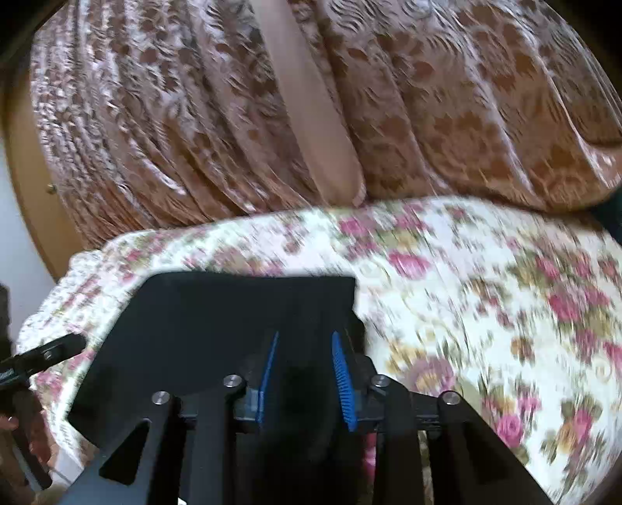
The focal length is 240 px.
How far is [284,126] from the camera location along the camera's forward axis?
464 millimetres

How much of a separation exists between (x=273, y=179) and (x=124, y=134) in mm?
430

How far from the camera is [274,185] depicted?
1.668 ft

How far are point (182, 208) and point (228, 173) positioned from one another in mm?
179

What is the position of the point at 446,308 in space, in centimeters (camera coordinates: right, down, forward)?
(16.4, 4.3, 24.3)

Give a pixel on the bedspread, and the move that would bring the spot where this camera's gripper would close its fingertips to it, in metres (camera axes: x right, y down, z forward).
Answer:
[486, 295], offset (0.228, -0.005, 0.110)

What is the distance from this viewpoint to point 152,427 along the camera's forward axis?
0.161ft

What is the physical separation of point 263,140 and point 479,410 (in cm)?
53.6

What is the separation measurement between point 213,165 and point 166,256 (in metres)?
0.242

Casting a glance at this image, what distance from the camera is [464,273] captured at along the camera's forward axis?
0.278m

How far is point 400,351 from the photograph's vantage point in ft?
0.701

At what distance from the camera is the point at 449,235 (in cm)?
35.1

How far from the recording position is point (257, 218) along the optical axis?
0.525 m

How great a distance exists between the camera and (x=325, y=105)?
0.343 meters

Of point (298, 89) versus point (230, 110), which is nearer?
point (298, 89)

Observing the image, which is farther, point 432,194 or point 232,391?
point 432,194

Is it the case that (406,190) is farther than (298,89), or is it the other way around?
(406,190)

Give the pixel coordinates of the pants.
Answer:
[218, 315]

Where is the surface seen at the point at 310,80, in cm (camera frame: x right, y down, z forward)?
(0.7, -32.7, 31.4)
